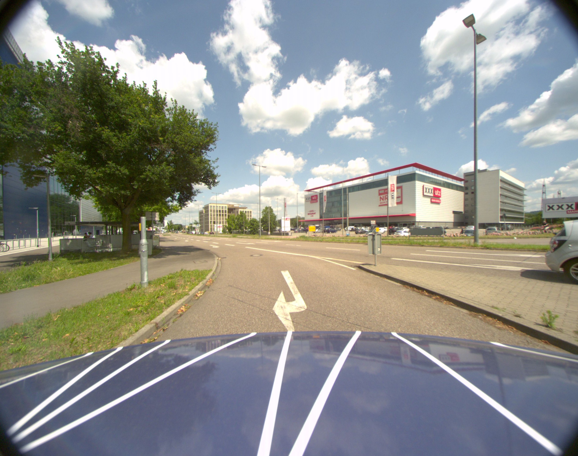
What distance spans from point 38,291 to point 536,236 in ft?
119

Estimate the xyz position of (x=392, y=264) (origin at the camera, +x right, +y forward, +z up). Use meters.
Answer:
(4.34, 8.63, -1.47)

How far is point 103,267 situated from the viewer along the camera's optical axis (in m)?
9.21

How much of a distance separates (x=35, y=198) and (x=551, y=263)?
6328 cm

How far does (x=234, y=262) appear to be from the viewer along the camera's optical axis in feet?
35.1

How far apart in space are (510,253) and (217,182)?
17424 millimetres

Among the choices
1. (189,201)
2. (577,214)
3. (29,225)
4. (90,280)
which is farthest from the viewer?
(577,214)

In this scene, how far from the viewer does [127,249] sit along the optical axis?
13.9 metres

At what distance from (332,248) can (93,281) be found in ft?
43.5

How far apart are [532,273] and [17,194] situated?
189ft

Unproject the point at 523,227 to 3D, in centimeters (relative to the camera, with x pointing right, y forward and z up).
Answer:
(6541, 5695, 66)

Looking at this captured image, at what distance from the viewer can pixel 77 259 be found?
41.3ft

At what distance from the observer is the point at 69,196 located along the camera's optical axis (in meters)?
14.0

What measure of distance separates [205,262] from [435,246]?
13.4 m

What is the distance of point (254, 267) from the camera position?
904cm

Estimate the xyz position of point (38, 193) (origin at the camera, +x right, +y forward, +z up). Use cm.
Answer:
(-4824, 3890, 698)

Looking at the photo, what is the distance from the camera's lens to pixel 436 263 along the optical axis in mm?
8356

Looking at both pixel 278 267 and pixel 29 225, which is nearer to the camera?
pixel 278 267

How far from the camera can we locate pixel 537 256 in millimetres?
8954

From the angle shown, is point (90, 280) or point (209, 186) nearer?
point (90, 280)

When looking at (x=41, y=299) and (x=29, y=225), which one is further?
(x=29, y=225)

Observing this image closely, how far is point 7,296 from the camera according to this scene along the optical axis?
571 cm

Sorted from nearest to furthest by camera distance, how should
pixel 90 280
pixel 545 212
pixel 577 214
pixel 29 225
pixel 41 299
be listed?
pixel 41 299, pixel 90 280, pixel 29 225, pixel 577 214, pixel 545 212
